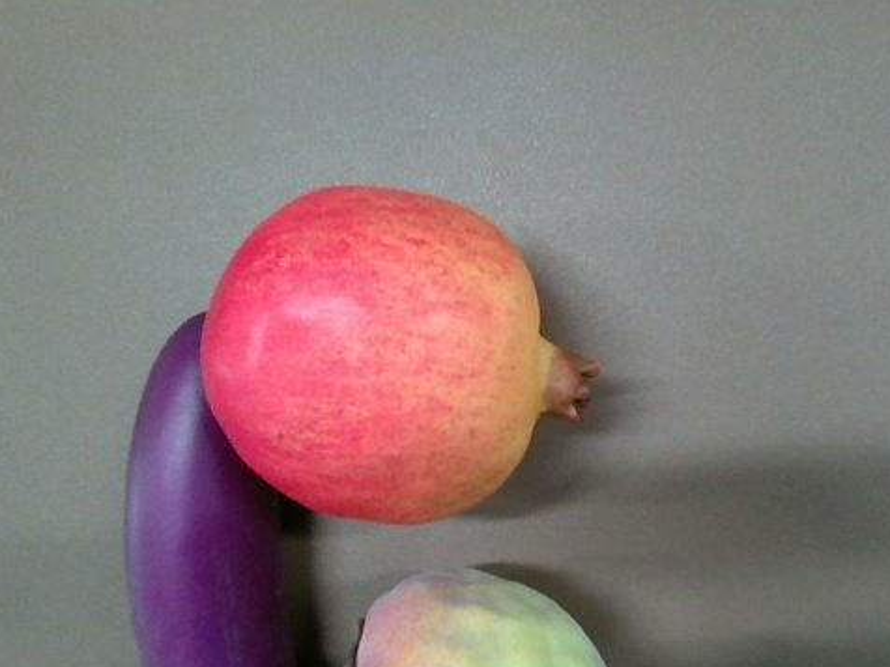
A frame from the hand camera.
gripper aperture needed for the red fruit located at <380, 350>? -> 7.3 cm
How far from the camera would you say the purple eggplant located at <204, 546> is? -> 18.0 cm
Distance of the red fruit located at <380, 350> from the lens? -> 13.8 cm
Distance of the purple eggplant located at <204, 546> relative to the red fruit located at <380, 350>? -> 7.9 cm
